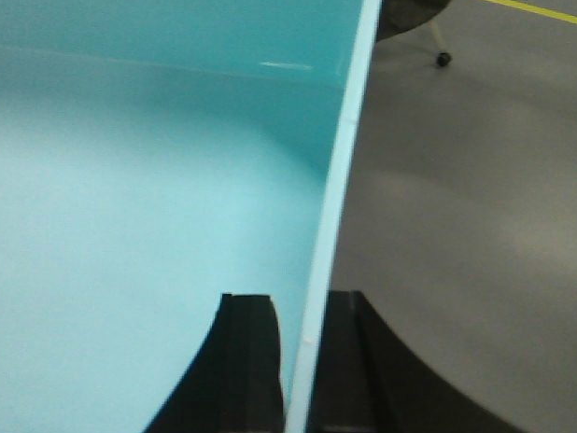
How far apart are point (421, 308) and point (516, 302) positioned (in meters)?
0.248

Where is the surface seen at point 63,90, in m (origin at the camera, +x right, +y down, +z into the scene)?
(-0.106, -0.060, 0.217)

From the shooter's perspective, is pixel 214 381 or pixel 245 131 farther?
pixel 245 131

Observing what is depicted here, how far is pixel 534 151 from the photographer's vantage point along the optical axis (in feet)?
4.946

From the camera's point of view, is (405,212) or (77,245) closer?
(77,245)

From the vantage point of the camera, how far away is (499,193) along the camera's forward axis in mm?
1447

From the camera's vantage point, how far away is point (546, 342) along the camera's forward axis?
1.289 meters

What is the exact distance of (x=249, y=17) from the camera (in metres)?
0.215

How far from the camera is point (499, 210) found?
4.695 ft

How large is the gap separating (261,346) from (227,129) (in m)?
0.132

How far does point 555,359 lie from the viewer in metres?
1.272

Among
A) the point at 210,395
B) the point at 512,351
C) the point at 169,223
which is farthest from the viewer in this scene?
the point at 512,351

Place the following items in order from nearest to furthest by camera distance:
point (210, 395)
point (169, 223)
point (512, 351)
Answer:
1. point (210, 395)
2. point (169, 223)
3. point (512, 351)

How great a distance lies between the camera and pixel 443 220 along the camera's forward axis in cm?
133.8

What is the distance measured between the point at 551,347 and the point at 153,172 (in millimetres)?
1384

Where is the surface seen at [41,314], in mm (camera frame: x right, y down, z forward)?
(-106, 42, 201)

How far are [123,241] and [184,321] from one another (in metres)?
0.044

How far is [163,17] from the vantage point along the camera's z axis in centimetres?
21.4

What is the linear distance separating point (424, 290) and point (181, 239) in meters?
1.241

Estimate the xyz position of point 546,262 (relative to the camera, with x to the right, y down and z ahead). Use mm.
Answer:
(749, 134, 1356)

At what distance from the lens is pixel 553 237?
4.562 ft

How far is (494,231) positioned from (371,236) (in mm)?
375

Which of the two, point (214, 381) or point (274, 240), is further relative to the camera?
point (274, 240)
